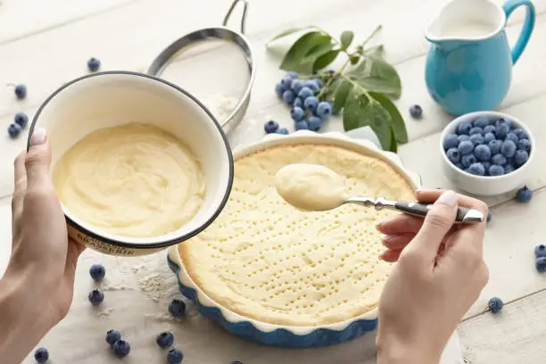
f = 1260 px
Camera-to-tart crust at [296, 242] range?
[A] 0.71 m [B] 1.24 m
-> [B]
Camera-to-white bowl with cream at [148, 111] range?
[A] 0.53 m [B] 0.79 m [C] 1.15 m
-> [C]
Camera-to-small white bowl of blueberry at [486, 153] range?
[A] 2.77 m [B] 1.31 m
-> [B]
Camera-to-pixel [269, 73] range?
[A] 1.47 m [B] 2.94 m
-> [A]
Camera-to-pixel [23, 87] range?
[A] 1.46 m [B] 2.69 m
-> [A]
